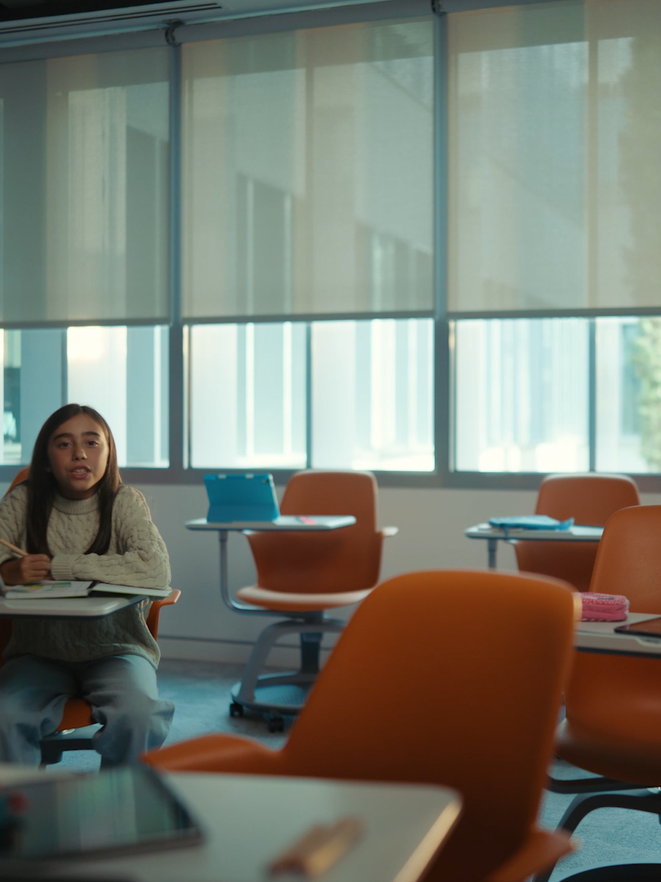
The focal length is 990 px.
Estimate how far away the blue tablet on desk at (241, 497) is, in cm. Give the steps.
Endpoints: (207, 498), (275, 496)
Physical span ≈ 29.1 cm
Apparent span = √((275 − 207)² + (498 − 496)²) = 68 px
Depth = focal length × physical span ÷ apparent span = 990 × 29.1 ÷ 68 = 423.7 cm
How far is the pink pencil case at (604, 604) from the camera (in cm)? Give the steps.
Endpoints: (581, 606), (629, 606)
Physical span ≈ 10.8 cm
Apparent span = 629 − 581 = 48 px
Depth = focal length × physical span ÷ apparent span = 990 × 10.8 ÷ 48 = 222.8 cm
